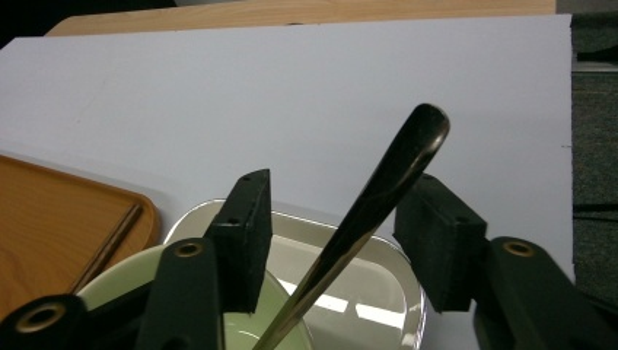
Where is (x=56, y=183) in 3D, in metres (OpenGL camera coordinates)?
(-0.225, -0.008, -0.280)

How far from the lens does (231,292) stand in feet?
0.239

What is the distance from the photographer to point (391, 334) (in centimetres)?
14.4

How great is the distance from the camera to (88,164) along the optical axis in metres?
0.289

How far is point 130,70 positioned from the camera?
37.0 cm

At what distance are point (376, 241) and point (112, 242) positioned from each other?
0.180 m

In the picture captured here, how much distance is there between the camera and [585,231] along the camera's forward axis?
691mm

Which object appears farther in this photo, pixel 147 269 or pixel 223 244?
pixel 147 269

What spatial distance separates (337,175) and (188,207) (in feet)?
0.354

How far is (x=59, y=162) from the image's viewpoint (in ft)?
0.994

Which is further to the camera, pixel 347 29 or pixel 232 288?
pixel 347 29

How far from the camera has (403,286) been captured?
153 mm

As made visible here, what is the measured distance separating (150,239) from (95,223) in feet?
0.205

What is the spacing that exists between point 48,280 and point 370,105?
258 mm

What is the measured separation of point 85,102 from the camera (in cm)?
35.7

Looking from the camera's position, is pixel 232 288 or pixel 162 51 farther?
pixel 162 51

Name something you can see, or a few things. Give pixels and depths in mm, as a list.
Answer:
- spoon (372, 203): 55 mm

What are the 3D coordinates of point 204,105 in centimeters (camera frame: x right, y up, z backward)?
(-9.4, 6.3, -28.8)
